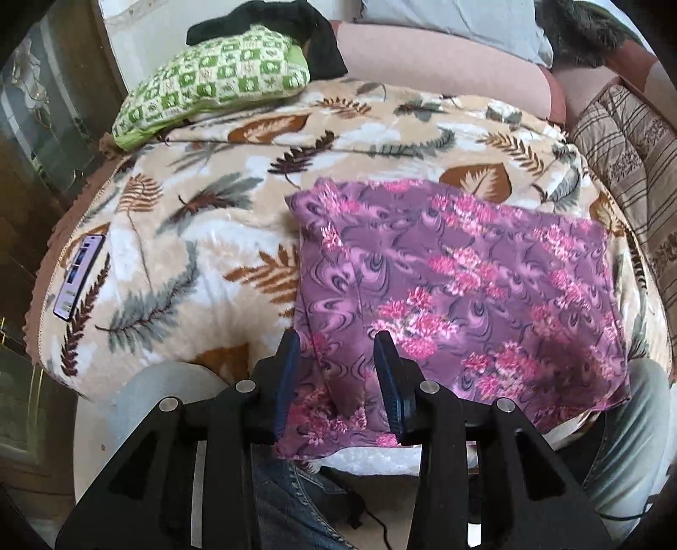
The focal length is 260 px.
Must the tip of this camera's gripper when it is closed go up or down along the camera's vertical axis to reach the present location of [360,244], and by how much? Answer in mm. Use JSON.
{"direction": "up", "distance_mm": 65}

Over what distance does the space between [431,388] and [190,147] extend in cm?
58.7

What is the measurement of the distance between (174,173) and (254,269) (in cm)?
31.5

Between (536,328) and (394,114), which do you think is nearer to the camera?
(536,328)

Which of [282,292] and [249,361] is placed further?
[282,292]

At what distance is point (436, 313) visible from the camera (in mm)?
204

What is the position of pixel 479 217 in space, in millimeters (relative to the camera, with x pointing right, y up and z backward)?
(157, 66, -249)

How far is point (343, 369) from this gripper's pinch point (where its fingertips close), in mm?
65

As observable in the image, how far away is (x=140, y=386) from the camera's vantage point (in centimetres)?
16.9

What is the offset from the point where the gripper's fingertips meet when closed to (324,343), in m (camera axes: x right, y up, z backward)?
(-0.008, -0.016, -0.068)

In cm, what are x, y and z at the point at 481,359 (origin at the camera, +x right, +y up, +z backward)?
(11.8, -6.6, -18.1)

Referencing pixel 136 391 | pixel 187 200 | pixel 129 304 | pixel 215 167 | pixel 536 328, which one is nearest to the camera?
pixel 136 391

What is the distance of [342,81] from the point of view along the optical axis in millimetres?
504

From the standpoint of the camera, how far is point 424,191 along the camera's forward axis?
10.26 inches

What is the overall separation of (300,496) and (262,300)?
0.185 metres

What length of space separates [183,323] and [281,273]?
0.117 metres

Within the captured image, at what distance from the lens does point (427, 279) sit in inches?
8.63

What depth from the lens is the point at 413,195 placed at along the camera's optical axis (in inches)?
10.15

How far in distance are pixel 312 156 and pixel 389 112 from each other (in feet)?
0.741

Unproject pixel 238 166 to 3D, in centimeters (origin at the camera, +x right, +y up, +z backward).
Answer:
(-15.8, 18.1, -37.8)

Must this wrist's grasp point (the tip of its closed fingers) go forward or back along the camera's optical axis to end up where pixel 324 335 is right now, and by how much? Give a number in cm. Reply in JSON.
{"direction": "forward", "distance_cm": 7.2}

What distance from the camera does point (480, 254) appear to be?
0.773 ft

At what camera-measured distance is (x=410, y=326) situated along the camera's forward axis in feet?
0.672

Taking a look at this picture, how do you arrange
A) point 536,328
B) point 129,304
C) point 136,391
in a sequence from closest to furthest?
point 136,391
point 536,328
point 129,304

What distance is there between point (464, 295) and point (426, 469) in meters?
0.195

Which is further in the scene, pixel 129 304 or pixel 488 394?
pixel 129 304

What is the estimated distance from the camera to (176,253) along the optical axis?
0.274m
